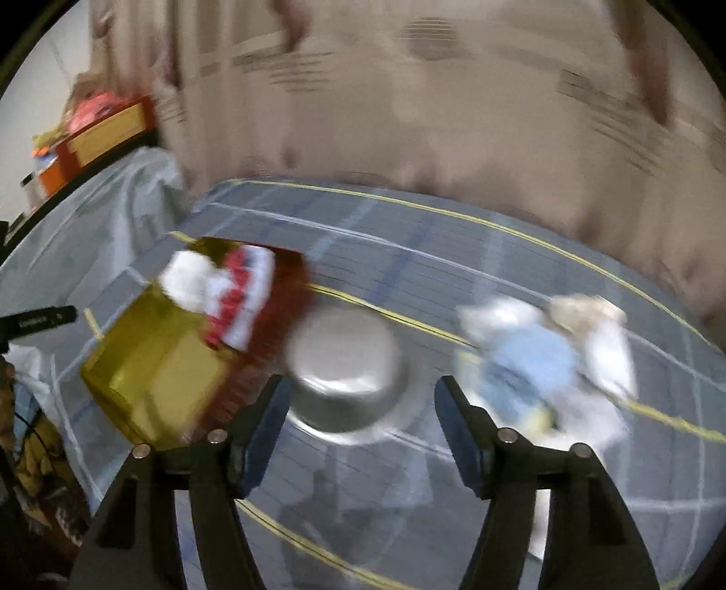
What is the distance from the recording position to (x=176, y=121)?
15.81 inches

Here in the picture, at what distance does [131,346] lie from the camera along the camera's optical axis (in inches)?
9.20

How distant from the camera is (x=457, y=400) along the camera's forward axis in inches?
3.63

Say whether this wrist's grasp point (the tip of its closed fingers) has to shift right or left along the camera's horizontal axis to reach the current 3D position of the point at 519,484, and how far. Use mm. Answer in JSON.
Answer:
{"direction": "right", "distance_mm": 39}

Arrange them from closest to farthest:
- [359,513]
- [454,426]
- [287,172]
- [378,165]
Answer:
[454,426]
[359,513]
[378,165]
[287,172]

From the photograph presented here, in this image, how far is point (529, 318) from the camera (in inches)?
8.66

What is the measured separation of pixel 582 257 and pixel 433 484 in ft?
1.255

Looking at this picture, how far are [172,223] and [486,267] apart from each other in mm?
914

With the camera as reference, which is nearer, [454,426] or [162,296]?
[454,426]

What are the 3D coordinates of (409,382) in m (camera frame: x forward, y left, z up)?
(0.222, -0.039, -0.061)

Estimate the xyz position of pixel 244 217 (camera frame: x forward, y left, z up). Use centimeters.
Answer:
(42.6, 19.9, 15.3)

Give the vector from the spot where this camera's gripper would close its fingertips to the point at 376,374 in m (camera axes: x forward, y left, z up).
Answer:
(0.061, -0.009, -0.009)

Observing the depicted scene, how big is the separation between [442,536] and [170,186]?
3.247ft

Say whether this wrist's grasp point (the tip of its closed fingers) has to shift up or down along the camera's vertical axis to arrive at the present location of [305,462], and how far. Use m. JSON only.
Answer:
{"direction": "down", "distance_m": 0.077}

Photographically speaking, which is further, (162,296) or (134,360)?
(162,296)

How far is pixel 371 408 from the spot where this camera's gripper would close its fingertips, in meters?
0.068

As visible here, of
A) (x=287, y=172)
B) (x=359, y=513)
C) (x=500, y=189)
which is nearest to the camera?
(x=359, y=513)

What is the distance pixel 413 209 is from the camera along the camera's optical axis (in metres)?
0.406

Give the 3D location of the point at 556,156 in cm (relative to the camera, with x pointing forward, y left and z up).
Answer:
(28.2, -27.6, 21.5)

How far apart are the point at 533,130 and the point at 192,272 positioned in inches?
18.67

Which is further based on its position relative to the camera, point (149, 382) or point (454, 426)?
point (149, 382)

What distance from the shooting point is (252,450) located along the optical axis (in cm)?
7.1

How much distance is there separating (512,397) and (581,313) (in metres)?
0.119

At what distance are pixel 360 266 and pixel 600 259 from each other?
37.6 centimetres

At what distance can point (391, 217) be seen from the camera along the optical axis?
1.301 feet

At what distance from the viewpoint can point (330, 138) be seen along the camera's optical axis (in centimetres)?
43.0

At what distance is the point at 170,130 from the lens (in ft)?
1.360
